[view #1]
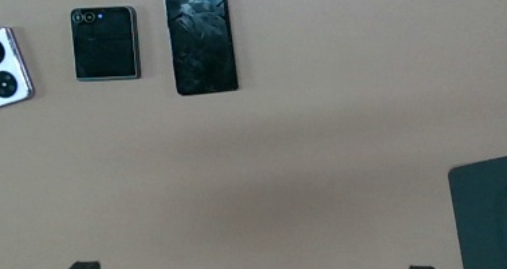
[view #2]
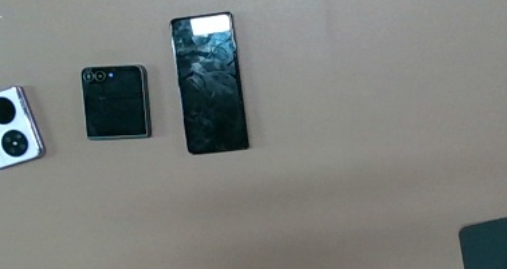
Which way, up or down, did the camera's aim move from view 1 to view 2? up
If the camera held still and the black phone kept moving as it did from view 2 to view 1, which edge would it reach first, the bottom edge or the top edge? the top edge
